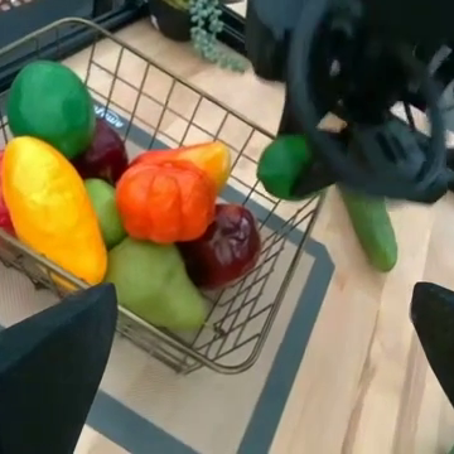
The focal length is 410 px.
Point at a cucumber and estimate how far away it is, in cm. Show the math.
Location: (373, 232)
Edge pixels: (356, 233), (390, 220)
Size in pixels = √((390 - 356)² + (233 - 220)²) = 36 px
Actual size ≈ 4.4 cm
Depth = focal length · actual size / size in pixels = 410 · 4.4 / 36 = 50.1 cm
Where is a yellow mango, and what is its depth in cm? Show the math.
Location: (54, 207)
Edge pixels: (23, 137), (76, 277)
Size in pixels = √((76 - 23)² + (277 - 137)²) = 150 px
Actual size ≈ 10.2 cm
Depth = focal length · actual size / size in pixels = 410 · 10.2 / 150 = 27.9 cm
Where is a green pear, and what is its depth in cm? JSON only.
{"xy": [151, 284], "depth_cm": 30.9}
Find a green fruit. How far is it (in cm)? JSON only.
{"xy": [51, 107], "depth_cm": 30.7}
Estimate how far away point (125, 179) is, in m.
0.304
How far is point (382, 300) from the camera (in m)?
0.475
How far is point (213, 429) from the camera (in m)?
0.332
